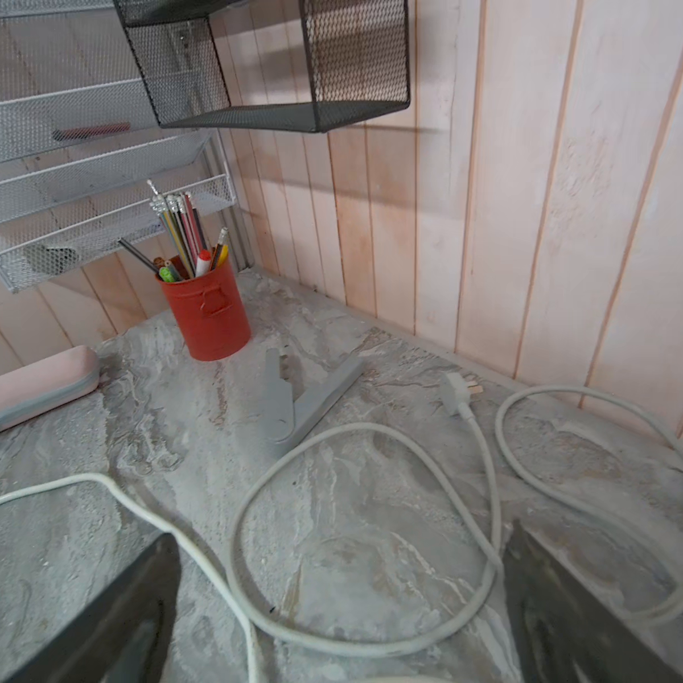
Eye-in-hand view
Can I get the width of the red pencil cup at (205,302)? Use mm. Format: JSON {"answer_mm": 85}
What distance is the red pencil cup at (205,302) from the camera at? Use mm. Format: JSON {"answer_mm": 479}
